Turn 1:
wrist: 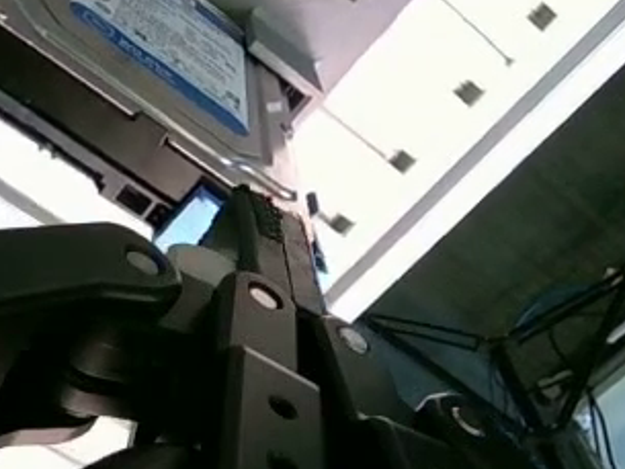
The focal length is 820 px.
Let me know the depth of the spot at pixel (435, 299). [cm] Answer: 139.5
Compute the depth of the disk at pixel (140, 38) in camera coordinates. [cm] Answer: 22.1
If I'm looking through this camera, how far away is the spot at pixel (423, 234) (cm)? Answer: 38.7
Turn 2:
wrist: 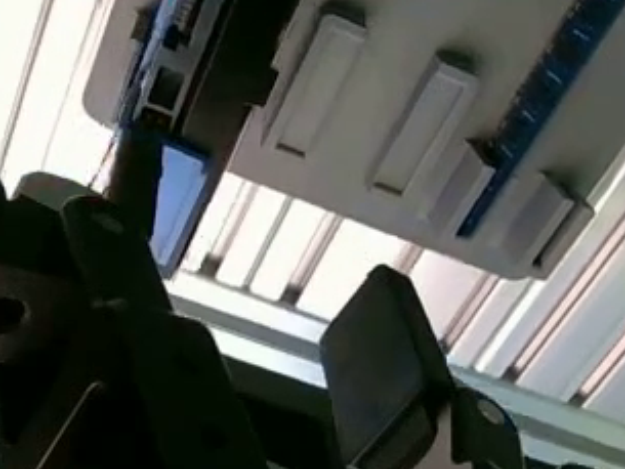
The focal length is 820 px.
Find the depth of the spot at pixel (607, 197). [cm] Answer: 36.2
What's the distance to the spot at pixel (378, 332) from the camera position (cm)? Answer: 14.6
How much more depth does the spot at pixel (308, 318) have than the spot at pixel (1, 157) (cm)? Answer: 5.2
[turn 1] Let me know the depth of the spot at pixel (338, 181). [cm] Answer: 37.1
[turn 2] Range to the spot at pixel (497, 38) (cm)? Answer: 31.8
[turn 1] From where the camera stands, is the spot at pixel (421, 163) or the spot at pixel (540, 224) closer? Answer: spot at pixel (421, 163)
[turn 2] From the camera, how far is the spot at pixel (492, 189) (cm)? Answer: 32.0
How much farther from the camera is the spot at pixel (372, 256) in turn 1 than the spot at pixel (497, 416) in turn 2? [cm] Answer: 26.7
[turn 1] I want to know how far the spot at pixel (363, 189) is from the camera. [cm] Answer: 37.4
